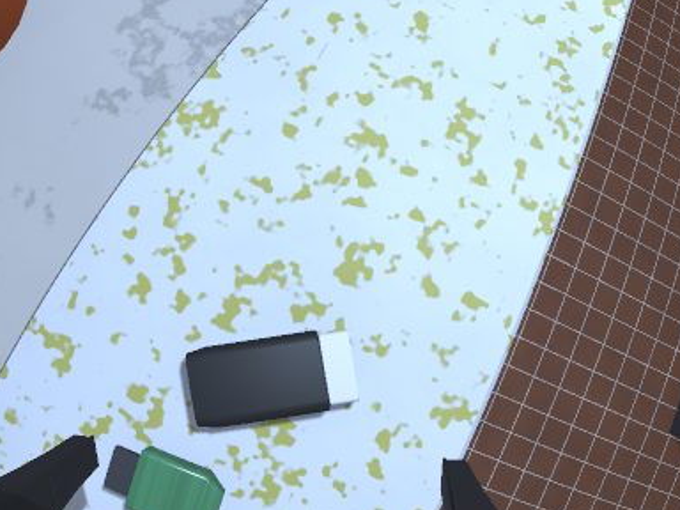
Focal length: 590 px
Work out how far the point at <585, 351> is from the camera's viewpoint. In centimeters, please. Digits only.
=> 98.0
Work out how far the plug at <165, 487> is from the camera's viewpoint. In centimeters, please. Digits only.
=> 16.1
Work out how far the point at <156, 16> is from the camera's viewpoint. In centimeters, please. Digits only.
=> 19.4
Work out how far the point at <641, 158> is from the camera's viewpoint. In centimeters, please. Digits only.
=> 105.0
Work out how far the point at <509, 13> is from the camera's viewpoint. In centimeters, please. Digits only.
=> 20.3
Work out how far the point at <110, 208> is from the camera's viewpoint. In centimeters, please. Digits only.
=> 18.4
